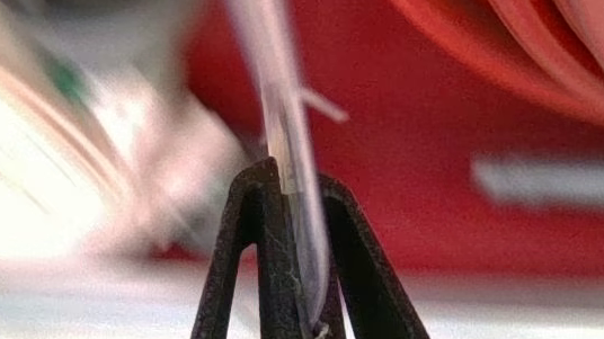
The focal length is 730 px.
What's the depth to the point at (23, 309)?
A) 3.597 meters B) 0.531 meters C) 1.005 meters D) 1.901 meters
B)

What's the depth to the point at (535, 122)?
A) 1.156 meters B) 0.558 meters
B)

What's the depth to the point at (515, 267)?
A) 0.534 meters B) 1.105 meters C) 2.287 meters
A)

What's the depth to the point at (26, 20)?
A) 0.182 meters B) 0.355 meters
B)

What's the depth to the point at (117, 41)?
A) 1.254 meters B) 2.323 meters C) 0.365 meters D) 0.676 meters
C)

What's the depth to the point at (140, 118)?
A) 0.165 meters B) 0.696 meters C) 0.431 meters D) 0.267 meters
C)

